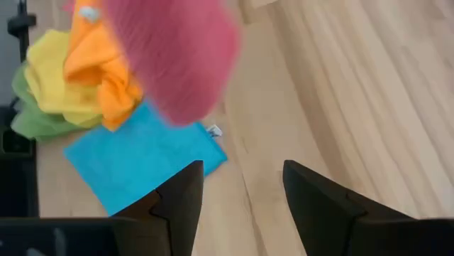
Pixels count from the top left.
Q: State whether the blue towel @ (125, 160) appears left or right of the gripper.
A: left
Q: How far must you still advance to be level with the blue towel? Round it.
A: 9 inches
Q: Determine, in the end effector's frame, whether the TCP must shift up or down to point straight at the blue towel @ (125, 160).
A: down
